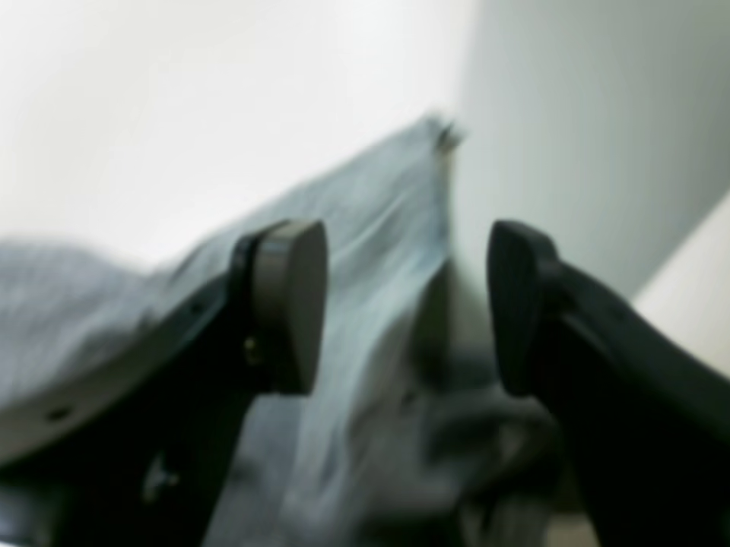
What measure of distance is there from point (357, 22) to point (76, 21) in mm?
234

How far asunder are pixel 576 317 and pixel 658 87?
210 mm

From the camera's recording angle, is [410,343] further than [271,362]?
Yes

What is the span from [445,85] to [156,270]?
0.192 metres

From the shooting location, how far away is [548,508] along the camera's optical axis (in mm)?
143

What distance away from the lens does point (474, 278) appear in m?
0.195

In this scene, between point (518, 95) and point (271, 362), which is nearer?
point (271, 362)

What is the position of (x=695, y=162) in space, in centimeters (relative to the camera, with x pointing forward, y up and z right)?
(19.0, 5.4, 16.2)

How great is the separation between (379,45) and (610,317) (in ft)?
0.818

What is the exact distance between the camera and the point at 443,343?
6.97 inches

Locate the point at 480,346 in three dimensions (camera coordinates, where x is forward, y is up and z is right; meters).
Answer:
(0.172, -0.031, 0.049)

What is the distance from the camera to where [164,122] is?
28.1cm

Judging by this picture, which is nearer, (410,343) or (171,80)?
(410,343)

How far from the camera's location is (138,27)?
12.78 inches

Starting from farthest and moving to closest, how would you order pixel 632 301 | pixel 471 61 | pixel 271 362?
1. pixel 471 61
2. pixel 632 301
3. pixel 271 362

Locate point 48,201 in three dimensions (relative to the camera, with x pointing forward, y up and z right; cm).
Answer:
(27.9, 4.5, -19.7)

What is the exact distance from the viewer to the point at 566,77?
8.81 inches

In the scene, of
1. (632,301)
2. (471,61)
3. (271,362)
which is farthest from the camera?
(471,61)

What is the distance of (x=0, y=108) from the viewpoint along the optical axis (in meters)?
0.327

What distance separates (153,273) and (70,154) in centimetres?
12.6

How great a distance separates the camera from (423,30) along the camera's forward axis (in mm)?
259

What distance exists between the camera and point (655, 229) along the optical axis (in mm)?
183

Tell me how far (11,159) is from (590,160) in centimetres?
36.8
